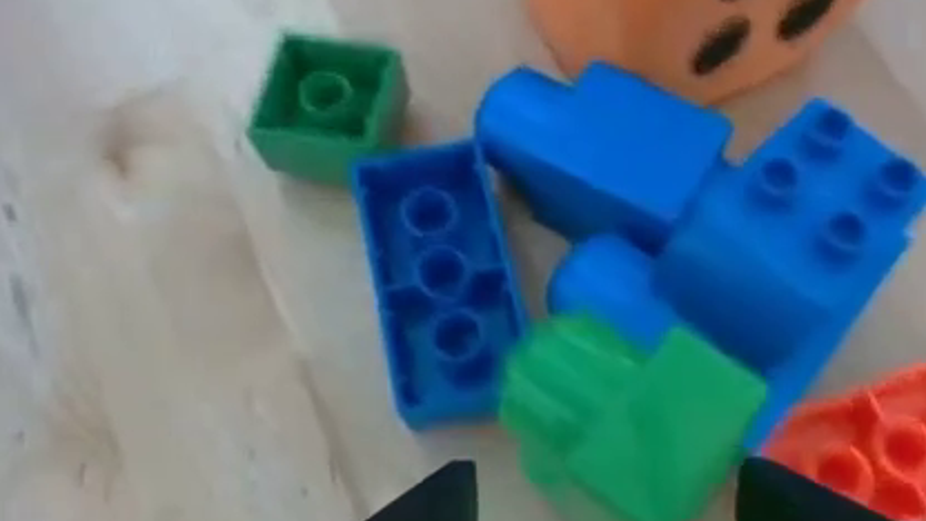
To slide the flat orange-red block near column 922, row 430 away from the flat blue block near column 430, row 283, which way do I push it, left or right, from the camera's view? -> right
Assuming grippers parked at each side edge of the image and the closer one picks things up, will the left gripper pick up the flat orange-red block near column 922, row 430? -> no
